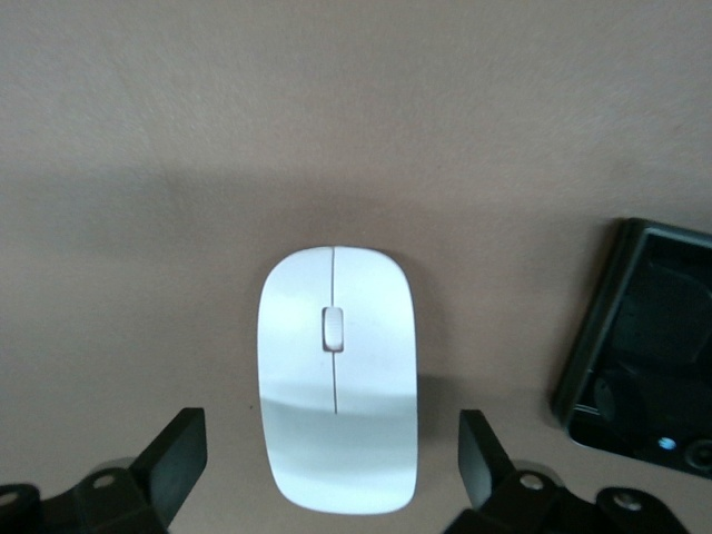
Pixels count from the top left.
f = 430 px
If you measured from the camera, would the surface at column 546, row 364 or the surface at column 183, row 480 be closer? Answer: The surface at column 183, row 480.
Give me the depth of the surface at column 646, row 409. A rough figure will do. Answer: 150mm.
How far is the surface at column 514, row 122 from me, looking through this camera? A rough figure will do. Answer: 145mm.
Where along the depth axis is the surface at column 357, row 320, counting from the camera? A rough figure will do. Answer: 142mm.
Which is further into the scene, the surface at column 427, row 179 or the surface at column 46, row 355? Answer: The surface at column 46, row 355.
